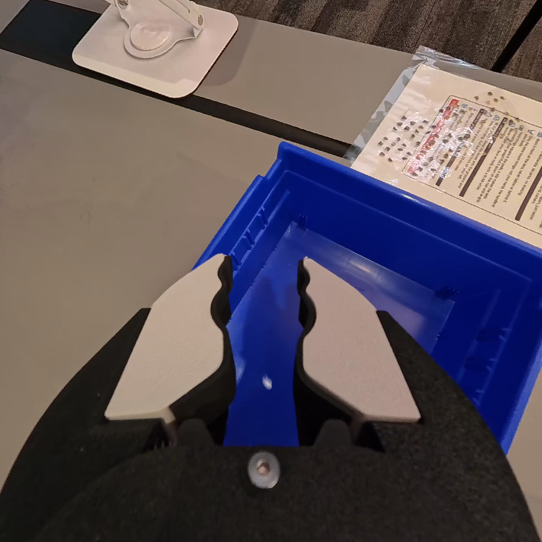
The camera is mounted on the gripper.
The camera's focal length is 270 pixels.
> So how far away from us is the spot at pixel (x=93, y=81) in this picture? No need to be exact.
0.41 metres
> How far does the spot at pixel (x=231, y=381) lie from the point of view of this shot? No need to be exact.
0.07 metres
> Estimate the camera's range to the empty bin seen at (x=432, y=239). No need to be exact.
0.22 metres
